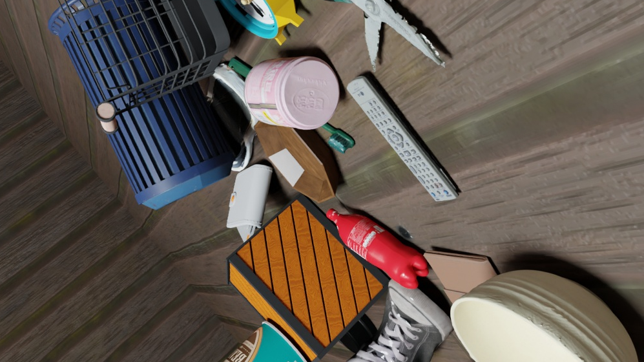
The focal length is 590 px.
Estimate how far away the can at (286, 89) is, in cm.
56.7
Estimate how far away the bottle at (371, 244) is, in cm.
68.6
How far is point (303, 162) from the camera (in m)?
0.691
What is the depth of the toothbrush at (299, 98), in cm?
65.3
